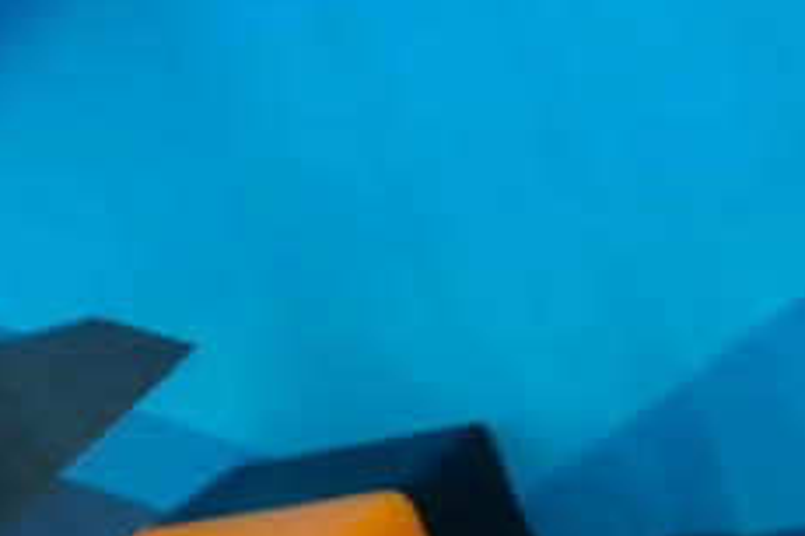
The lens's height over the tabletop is 248 millimeters.
